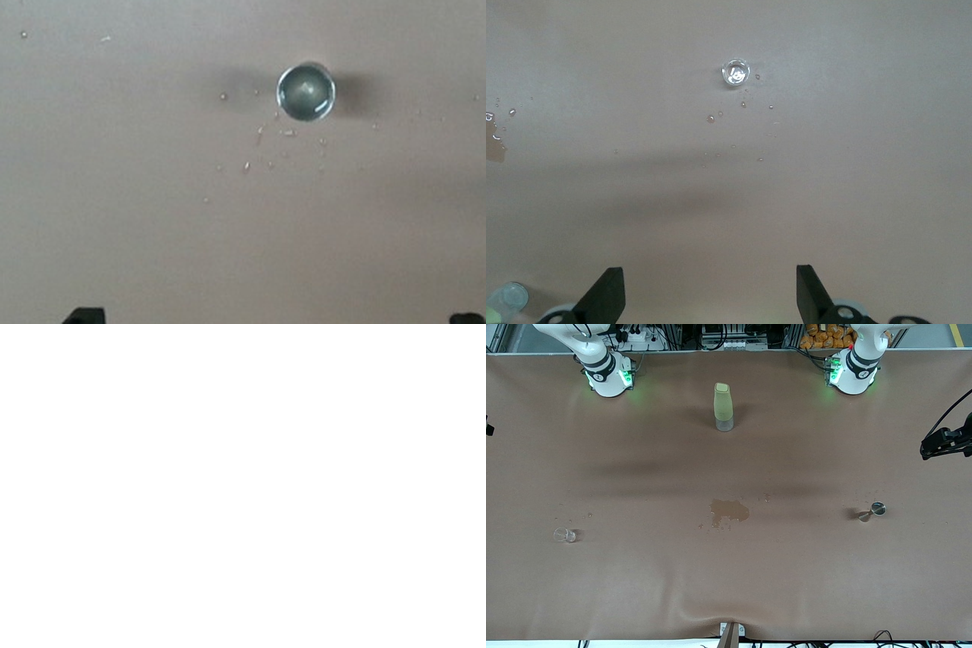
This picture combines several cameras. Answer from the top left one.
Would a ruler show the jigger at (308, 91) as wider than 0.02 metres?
yep
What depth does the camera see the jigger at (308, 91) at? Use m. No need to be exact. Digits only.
0.49
